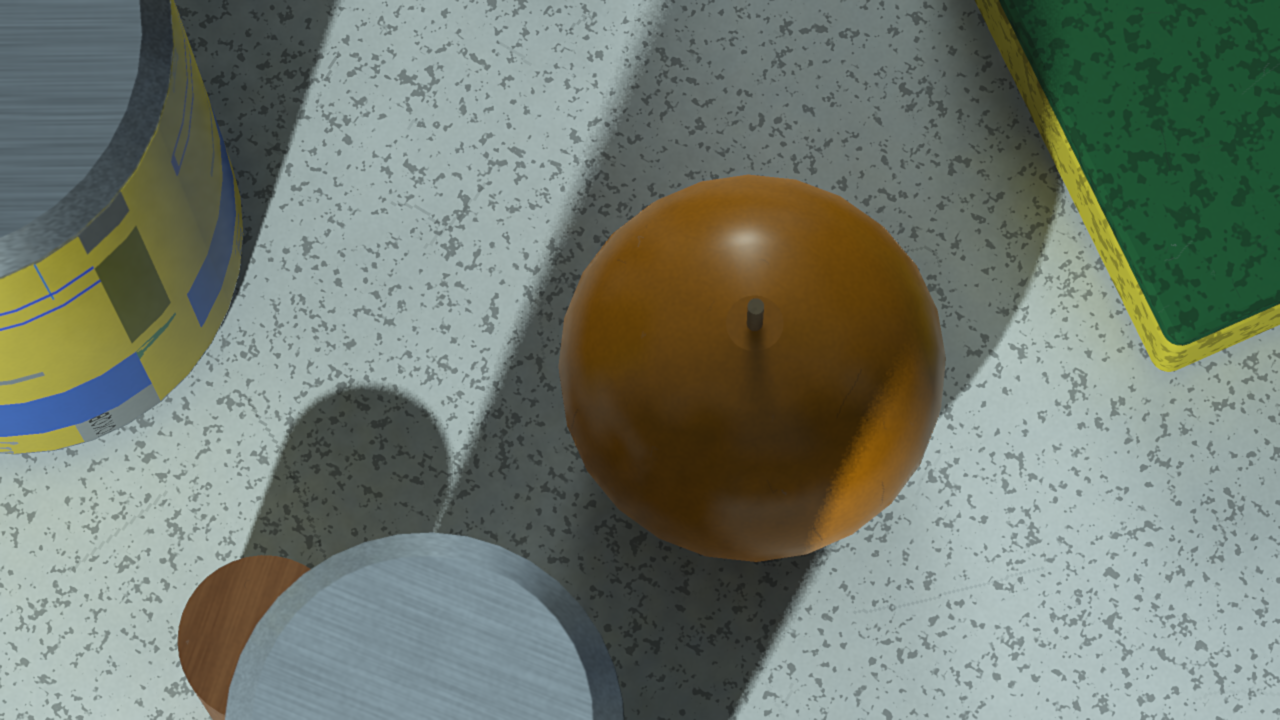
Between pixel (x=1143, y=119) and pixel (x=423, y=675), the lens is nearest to pixel (x=423, y=675).
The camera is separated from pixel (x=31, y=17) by 61.4 centimeters.
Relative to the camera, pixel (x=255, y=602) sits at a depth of 67.0 centimeters.
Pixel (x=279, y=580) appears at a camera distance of 67.0 centimeters.
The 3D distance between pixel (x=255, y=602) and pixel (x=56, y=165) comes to 9.2 centimeters.
